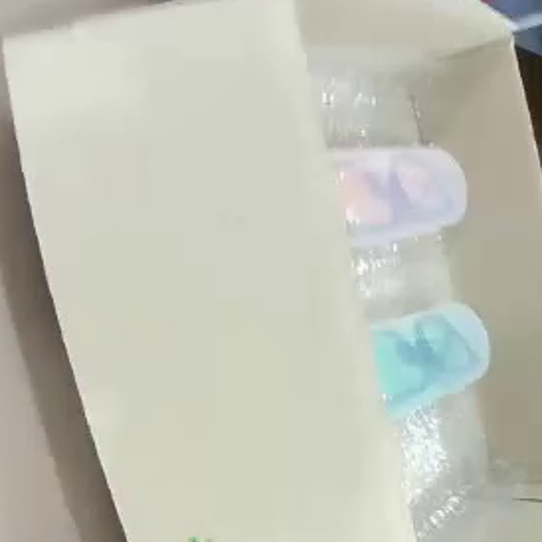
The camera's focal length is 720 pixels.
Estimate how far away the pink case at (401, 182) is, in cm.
48.5
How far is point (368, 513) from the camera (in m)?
0.324
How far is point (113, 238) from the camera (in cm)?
27.3
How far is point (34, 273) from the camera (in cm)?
29.8
